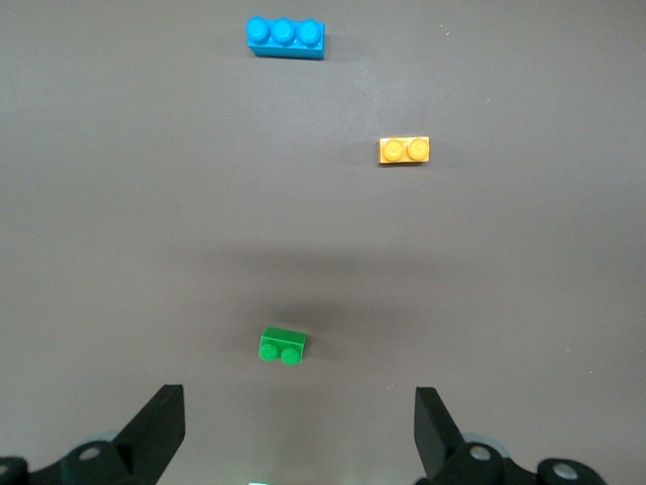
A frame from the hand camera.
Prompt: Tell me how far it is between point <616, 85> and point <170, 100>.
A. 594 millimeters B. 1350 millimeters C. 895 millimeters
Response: A. 594 millimeters

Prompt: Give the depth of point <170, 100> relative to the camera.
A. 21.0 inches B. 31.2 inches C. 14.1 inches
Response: A. 21.0 inches

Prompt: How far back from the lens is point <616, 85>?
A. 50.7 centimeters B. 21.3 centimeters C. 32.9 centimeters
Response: A. 50.7 centimeters

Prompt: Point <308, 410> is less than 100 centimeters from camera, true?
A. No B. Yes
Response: B. Yes

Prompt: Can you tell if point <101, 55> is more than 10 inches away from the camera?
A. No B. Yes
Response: B. Yes

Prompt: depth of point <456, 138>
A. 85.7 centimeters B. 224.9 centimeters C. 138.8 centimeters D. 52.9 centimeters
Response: D. 52.9 centimeters

